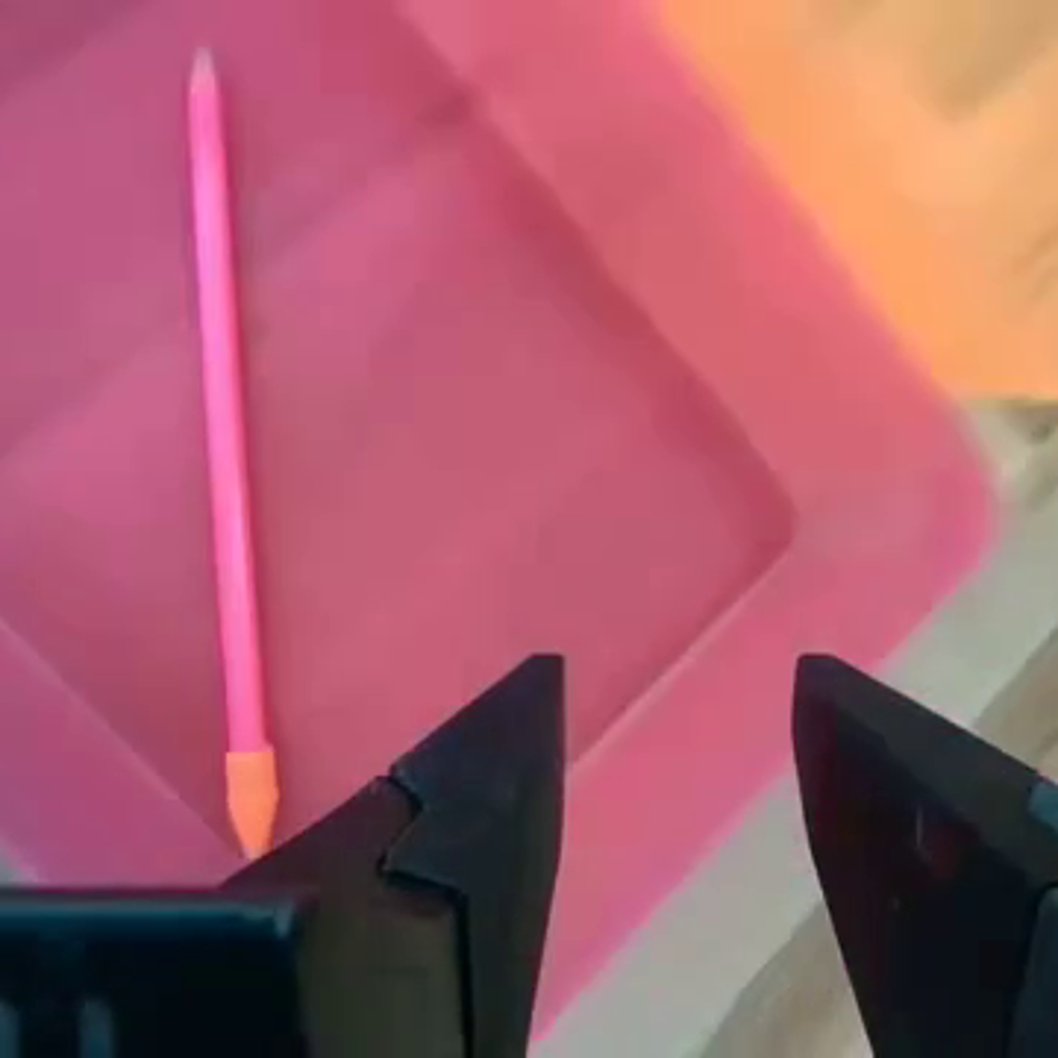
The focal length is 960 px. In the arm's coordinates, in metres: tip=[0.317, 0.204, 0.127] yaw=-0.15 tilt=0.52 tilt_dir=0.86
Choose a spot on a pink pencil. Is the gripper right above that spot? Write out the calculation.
Pink pencil: pixel (221, 412)
Spot straight below the gripper: (493, 658)
Error right in the image ≈ -0.065 m
Error up in the image ≈ 0.058 m
Image right, in the arm's axes = (cos(yaw), sin(yaw)) = (cos(-0.15), sin(-0.15)) = (0.989, -0.149)
Image up, in the arm's axes = (-sin(yaw), cos(yaw)) = (0.149, 0.989)
Move = error right × image right + error up × image up = -0.065 × (0.989, -0.149) + 0.058 × (0.149, 0.989) = (-0.056, 0.067) m
New position = tip + move = (0.317, 0.204) + (-0.056, 0.067) = (0.261, 0.271) m
Length of the move = √((-0.056)² + 0.067²) = 0.087 m
Lined up (within 0.02 m)? 0.087 ≥ 0.02, so no
